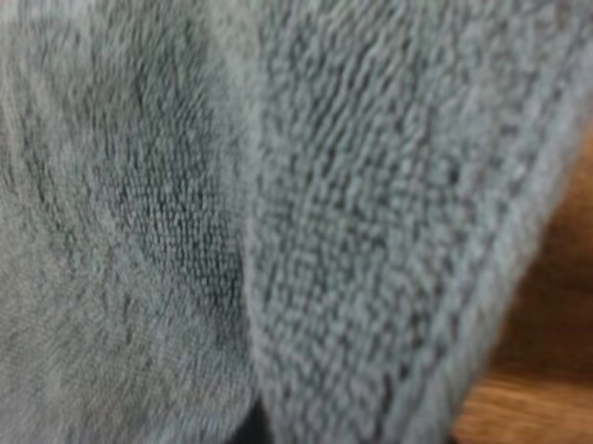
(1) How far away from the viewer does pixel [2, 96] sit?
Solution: 16.2cm.
